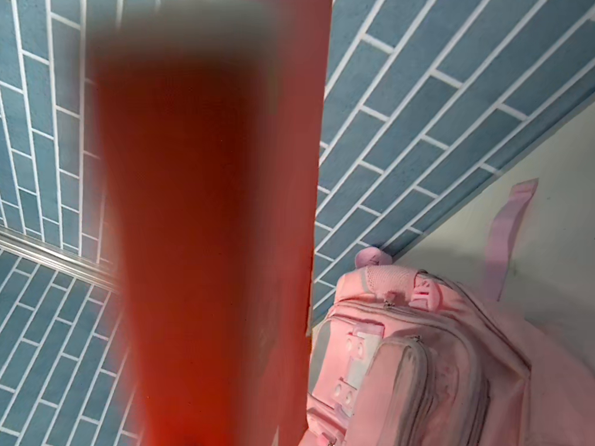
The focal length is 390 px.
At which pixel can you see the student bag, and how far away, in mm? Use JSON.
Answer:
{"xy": [462, 425], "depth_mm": 315}

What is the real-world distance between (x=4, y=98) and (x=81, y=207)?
0.212m

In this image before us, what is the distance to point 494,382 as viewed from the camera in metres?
0.335

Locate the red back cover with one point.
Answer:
[218, 213]

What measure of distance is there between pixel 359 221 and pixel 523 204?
0.219 metres

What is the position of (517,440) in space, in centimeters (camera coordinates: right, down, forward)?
(15.0, 14.4, 30.0)

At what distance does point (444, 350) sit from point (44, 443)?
670 mm

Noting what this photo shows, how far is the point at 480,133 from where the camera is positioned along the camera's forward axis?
0.524 m

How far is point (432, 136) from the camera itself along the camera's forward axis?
1.733ft

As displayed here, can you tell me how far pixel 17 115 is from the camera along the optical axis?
1.790 ft

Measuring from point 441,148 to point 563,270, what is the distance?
0.197 m

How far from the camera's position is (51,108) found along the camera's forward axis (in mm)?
533

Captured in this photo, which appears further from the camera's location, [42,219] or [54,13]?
[42,219]

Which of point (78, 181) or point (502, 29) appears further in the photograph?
point (78, 181)

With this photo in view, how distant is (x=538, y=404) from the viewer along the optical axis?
0.297m

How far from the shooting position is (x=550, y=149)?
47.1 centimetres

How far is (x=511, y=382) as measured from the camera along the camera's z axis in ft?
1.073

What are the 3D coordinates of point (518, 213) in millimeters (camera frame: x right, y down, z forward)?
(216, -5, 466)

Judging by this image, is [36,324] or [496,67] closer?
[496,67]
